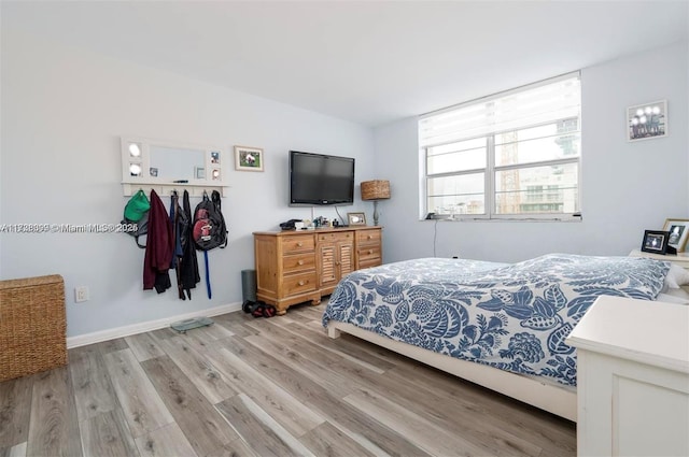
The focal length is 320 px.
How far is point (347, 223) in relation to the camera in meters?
4.61

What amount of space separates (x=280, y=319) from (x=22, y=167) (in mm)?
2351

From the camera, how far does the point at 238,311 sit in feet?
11.3

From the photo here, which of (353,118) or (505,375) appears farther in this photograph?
(353,118)

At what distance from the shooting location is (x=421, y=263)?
8.77 ft

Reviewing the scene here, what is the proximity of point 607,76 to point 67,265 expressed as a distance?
16.2 ft

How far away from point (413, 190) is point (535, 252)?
170cm

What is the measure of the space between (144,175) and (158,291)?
1051 mm

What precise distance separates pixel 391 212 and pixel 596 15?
9.95 feet

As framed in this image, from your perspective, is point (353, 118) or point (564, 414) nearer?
point (564, 414)

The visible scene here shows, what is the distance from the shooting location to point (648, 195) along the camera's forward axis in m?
2.74

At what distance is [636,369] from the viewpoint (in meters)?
0.73

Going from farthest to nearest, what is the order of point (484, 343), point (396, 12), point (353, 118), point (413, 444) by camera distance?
point (353, 118)
point (396, 12)
point (484, 343)
point (413, 444)

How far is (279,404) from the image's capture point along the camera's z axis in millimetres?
1727

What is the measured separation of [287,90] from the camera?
3461 mm

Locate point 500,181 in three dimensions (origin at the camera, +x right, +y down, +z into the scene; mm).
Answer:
(1863, -567, 3805)

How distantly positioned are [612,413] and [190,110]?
11.8ft

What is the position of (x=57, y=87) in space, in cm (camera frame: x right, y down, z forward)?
(-224, -110, 248)

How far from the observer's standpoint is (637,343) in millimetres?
752

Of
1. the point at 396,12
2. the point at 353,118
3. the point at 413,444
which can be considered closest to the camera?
the point at 413,444

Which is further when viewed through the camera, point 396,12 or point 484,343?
point 396,12

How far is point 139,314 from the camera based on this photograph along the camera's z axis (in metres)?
2.87

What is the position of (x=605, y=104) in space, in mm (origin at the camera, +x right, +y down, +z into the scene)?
(2402, -1139, 2924)
